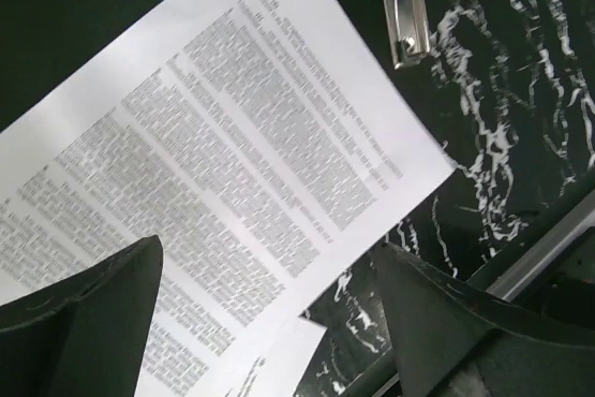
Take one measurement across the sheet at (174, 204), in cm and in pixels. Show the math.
True size ≈ 20.7 cm
Opposite edges: (69, 78), (277, 329)
Size in pixels = √((277 - 69)² + (329 - 78)²) = 326 px
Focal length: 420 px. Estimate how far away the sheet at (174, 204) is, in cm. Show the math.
Distance = focal length × true size / size in pixels = 420 × 20.7 / 326 = 26.7 cm
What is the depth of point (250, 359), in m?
0.29
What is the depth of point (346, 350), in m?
0.32
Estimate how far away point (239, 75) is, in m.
0.27
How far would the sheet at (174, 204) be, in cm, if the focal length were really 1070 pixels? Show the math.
Distance = focal length × true size / size in pixels = 1070 × 20.7 / 326 = 67.9 cm
